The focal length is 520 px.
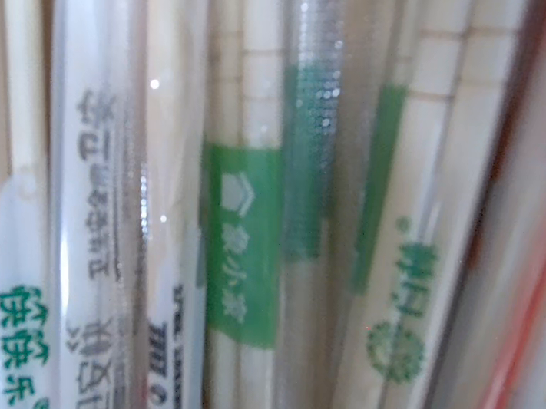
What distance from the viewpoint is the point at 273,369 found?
0.263 ft

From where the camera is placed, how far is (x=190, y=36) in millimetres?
69

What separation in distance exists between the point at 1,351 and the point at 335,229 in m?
0.05

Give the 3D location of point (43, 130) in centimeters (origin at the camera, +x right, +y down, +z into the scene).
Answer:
(-3.2, -0.9, 6.7)

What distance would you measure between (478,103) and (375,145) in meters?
0.01

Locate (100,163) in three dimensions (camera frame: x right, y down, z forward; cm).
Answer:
(-2.4, -0.5, 6.9)

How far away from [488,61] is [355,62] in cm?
1.7

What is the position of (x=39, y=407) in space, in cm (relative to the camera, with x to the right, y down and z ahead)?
(-3.6, 2.9, 7.2)

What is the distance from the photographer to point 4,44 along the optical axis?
0.211 ft

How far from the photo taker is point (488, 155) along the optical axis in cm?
6.9

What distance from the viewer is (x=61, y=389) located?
0.07 m

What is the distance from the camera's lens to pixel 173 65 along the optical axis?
6.9 cm

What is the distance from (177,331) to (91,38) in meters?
0.04

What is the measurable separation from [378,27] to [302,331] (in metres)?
0.04

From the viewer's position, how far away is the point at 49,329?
0.231 ft

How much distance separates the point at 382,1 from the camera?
0.242 feet

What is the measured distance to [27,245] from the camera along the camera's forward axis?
0.07 meters
